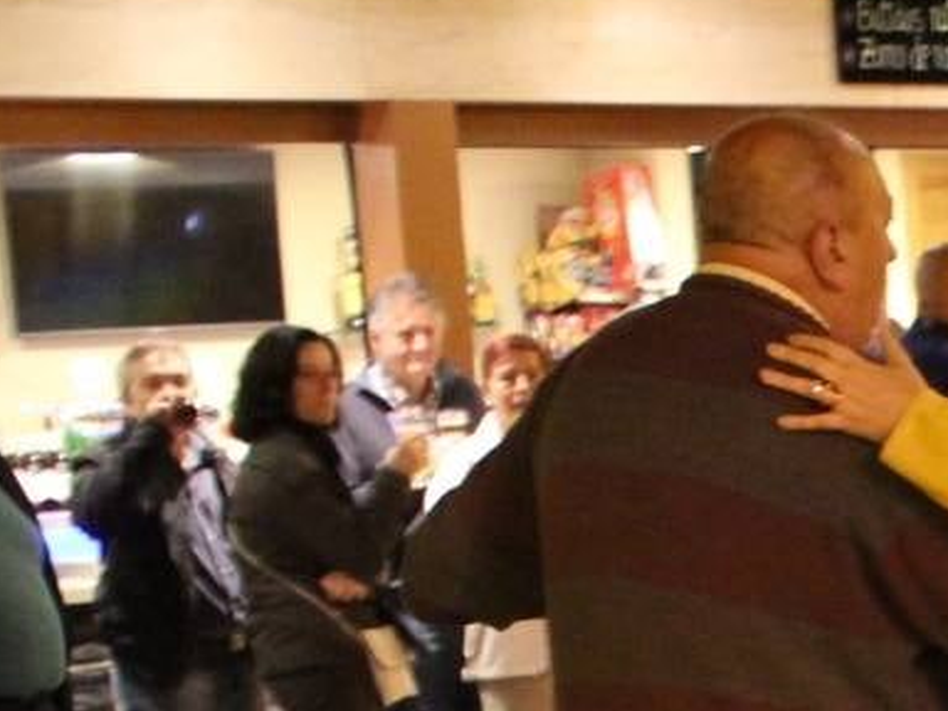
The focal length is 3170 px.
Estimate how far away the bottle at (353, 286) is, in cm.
1000.0
